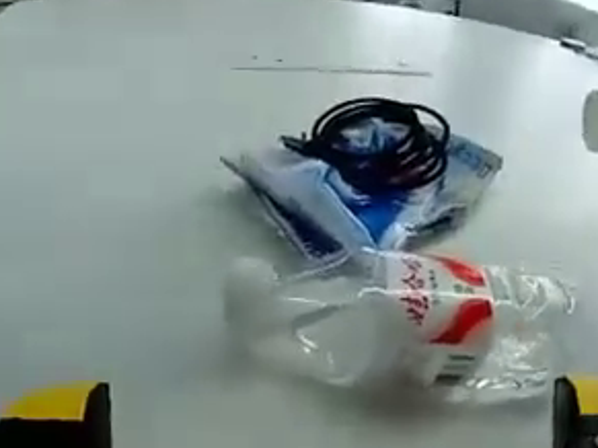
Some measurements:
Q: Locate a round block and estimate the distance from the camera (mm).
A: No round block in view.
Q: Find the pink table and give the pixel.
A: No pink table in this image.
